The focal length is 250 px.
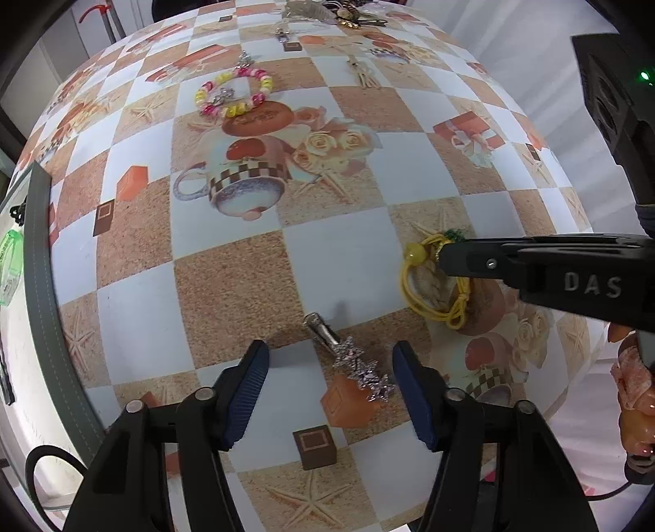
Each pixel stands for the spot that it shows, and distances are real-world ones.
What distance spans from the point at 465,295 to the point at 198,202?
0.564 feet

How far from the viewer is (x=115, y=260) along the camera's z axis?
0.385ft

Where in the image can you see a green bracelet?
(8,262)

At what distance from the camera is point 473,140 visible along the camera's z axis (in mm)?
185

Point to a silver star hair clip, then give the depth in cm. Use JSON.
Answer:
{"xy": [348, 356], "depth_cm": 12.3}

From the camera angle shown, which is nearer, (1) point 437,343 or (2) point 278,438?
(2) point 278,438

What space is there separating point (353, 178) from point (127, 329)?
0.553 ft

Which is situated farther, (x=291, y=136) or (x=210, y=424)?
(x=291, y=136)

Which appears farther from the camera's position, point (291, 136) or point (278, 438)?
point (291, 136)

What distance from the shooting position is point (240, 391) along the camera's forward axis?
80 mm

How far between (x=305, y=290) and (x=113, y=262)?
128 mm

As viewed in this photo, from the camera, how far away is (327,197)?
14.6 centimetres

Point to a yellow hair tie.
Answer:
(430, 286)

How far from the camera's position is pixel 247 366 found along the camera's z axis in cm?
9.2

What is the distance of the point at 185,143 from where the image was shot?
0.461 feet

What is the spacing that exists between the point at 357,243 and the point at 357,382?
7.7cm

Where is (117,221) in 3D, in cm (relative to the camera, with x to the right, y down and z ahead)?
(-14.4, -4.0, 12.2)

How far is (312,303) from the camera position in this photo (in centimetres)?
13.2

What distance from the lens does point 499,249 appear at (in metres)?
0.10

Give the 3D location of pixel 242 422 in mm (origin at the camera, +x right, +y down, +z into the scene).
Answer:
(-32, 52, 77)

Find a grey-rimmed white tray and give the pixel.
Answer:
(39, 286)
